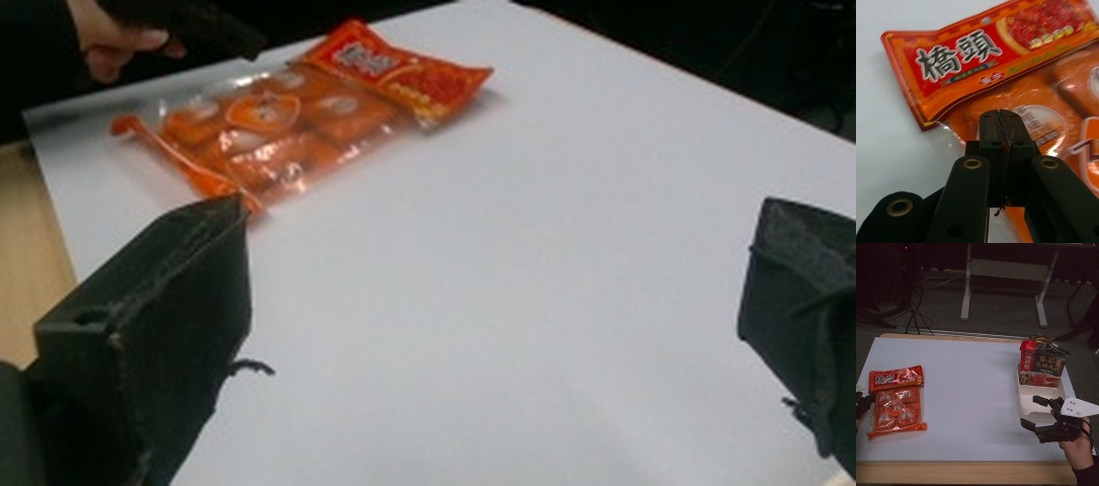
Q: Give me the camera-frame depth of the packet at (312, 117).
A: approximately 48.1 centimeters
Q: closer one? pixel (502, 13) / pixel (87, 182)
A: pixel (87, 182)
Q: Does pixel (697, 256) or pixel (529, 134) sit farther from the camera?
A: pixel (529, 134)
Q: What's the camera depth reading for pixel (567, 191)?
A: approximately 43.0 centimeters
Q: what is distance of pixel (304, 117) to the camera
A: approximately 48.1 centimeters
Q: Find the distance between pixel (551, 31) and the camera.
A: approximately 64.6 centimeters
